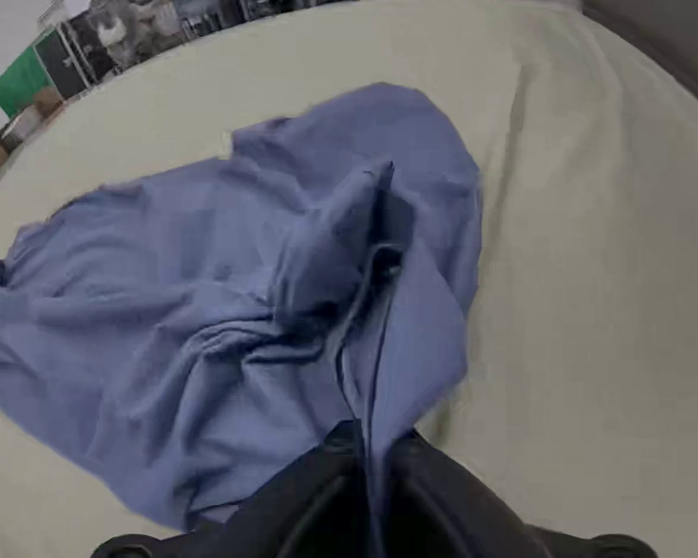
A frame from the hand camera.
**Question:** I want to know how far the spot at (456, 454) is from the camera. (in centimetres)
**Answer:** Close to 15.1cm.

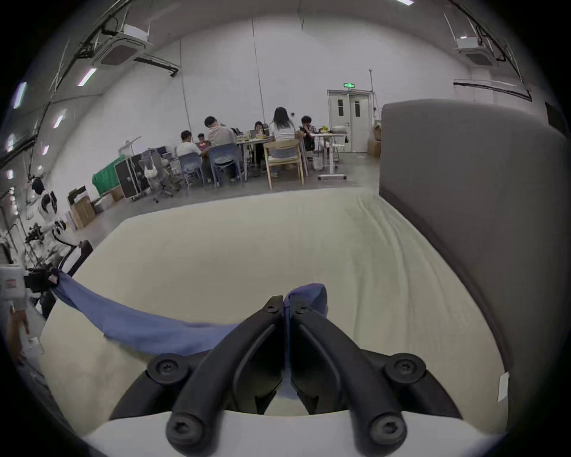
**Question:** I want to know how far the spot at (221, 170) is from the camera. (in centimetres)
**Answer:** Close to 287.3cm.

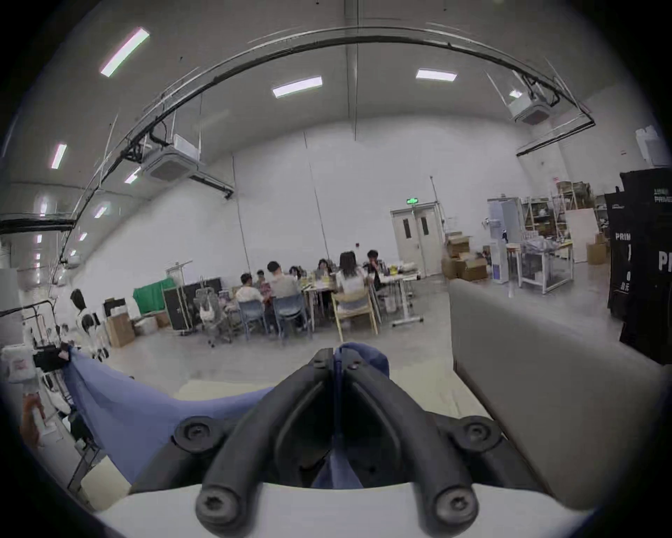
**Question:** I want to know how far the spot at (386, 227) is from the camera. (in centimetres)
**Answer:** Close to 565.9cm.

